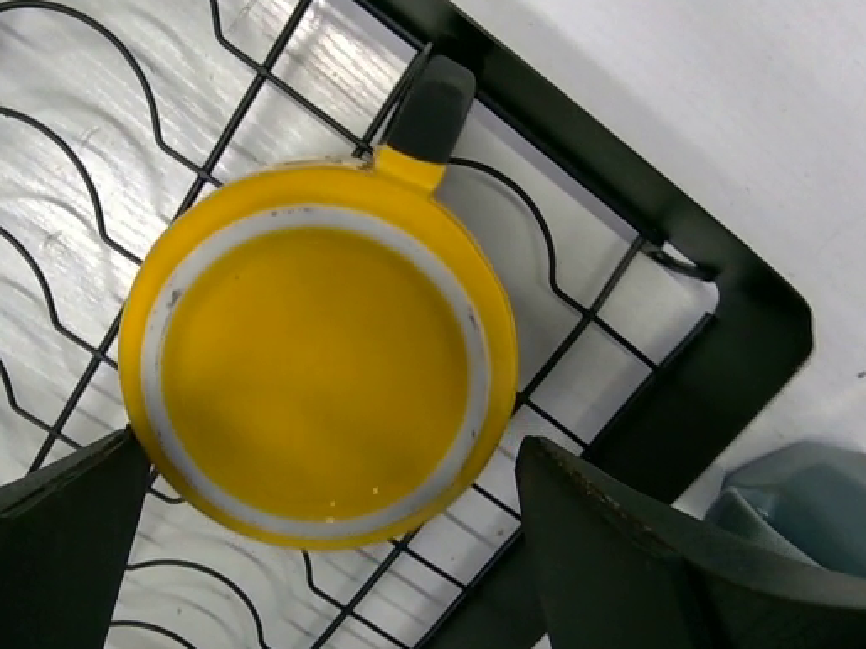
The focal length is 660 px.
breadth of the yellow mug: 8.0cm
